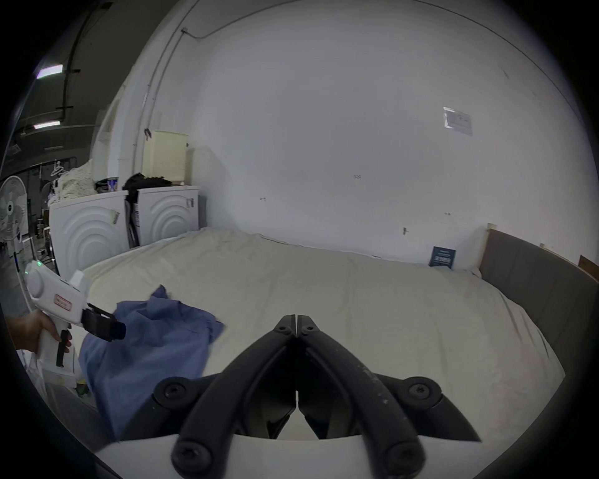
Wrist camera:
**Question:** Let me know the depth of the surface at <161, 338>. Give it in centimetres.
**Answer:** approximately 28.6 cm

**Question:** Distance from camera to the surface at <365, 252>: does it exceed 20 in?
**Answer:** yes

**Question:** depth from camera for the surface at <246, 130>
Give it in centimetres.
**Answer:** approximately 118.0 cm

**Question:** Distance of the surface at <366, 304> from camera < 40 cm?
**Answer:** no

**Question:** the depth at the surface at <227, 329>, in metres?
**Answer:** approximately 0.372 m

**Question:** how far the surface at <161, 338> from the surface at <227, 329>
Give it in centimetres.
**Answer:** approximately 17.2 cm

